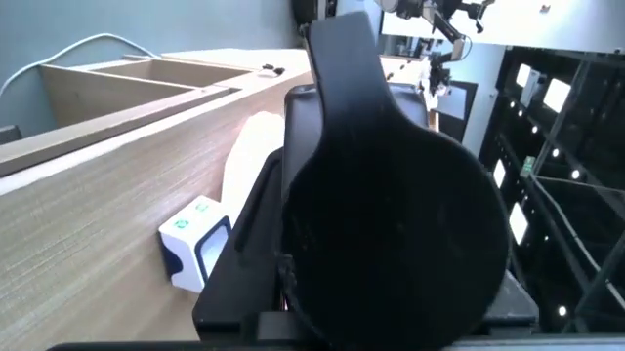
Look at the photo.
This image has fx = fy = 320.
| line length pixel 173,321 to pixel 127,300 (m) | 0.13 |
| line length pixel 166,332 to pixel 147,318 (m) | 0.07 |
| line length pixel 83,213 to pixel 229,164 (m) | 0.25 |
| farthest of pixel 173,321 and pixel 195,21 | pixel 195,21 |
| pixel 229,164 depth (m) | 0.53 |
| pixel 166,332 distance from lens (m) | 0.48 |
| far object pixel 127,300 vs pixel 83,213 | pixel 127,300 |
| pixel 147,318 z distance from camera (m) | 0.43 |
